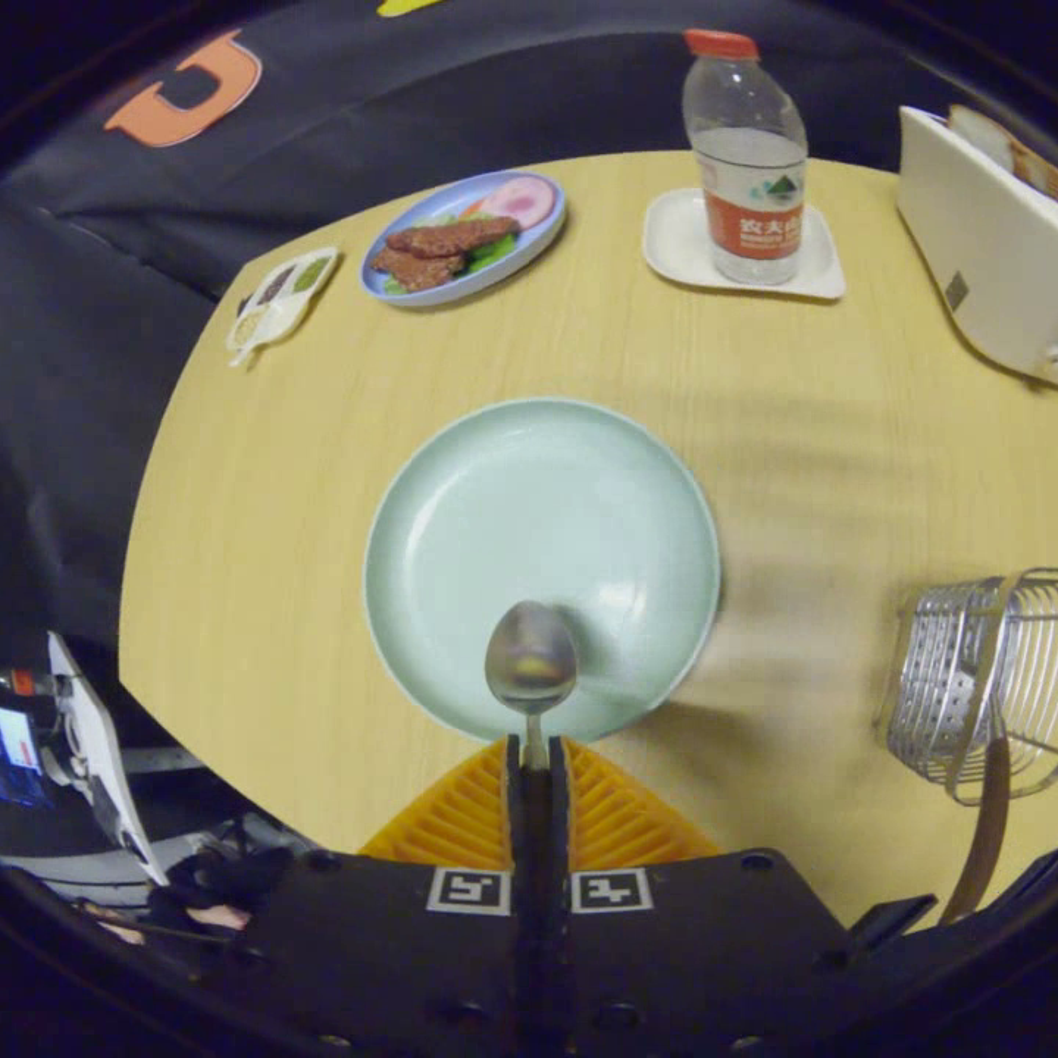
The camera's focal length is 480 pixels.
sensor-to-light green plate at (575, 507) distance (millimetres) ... 270
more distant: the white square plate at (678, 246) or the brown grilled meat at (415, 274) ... brown grilled meat
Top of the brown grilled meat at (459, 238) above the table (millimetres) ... 42
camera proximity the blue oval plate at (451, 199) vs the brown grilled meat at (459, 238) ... brown grilled meat
